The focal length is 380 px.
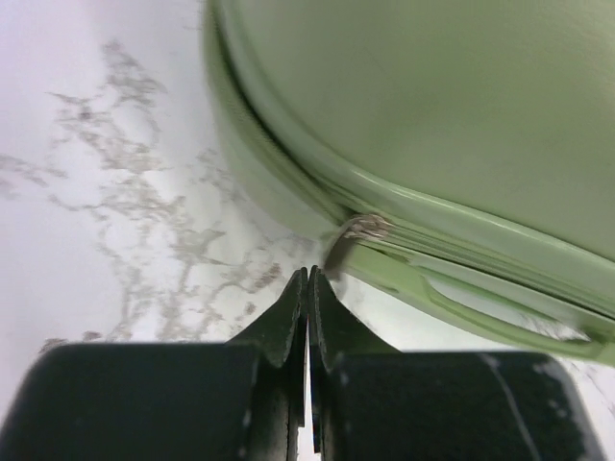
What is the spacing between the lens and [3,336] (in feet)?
0.672

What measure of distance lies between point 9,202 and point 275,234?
15.7 cm

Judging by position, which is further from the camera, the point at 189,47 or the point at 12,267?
the point at 189,47

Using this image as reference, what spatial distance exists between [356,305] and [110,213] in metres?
0.169

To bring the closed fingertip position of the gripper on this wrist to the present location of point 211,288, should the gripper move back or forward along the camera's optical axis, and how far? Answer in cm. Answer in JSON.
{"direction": "forward", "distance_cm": 8.9}

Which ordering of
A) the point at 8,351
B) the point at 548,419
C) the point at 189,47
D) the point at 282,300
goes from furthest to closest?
the point at 189,47
the point at 8,351
the point at 282,300
the point at 548,419

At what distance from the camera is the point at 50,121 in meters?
0.229

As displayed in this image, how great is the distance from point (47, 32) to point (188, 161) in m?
0.120

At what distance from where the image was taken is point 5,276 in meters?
0.210

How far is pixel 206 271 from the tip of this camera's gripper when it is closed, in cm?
11.2

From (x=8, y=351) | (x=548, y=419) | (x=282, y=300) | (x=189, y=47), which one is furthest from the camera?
(x=189, y=47)

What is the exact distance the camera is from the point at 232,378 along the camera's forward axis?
0.107 feet

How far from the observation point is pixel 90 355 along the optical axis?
0.034 meters

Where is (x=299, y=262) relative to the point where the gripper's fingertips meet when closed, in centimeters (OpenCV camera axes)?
(-0.8, 0.2, 10.7)

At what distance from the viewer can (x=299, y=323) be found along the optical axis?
0.093 meters

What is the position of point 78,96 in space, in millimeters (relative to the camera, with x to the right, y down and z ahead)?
(-149, -86, 236)

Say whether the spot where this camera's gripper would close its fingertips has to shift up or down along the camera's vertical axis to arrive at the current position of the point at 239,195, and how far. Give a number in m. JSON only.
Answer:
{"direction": "up", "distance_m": 0.043}

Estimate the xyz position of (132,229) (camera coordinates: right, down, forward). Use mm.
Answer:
(-112, -2, 231)

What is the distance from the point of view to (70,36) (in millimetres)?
240

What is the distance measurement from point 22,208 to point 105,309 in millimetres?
76

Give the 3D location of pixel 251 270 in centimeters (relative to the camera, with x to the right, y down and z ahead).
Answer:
(-4.0, 2.5, 24.7)

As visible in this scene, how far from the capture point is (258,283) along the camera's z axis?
24.6cm

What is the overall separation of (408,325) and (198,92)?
8.65 inches

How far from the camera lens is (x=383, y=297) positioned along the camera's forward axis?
268mm

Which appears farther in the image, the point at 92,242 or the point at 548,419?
the point at 92,242

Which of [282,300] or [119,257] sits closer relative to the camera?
[282,300]

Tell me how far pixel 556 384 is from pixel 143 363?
0.118 feet
